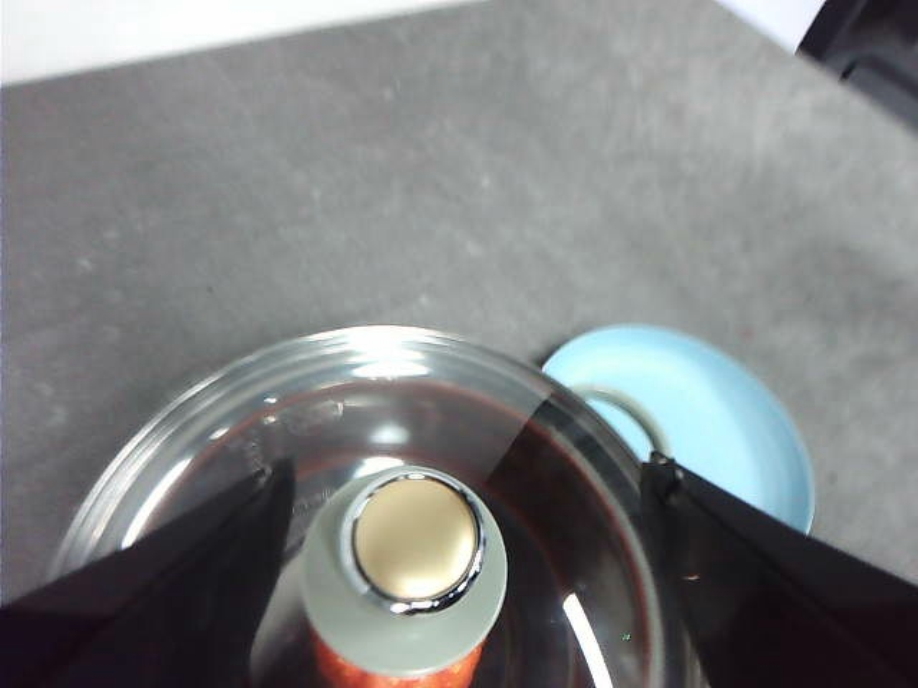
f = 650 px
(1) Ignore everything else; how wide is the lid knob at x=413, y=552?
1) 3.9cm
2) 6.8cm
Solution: 1
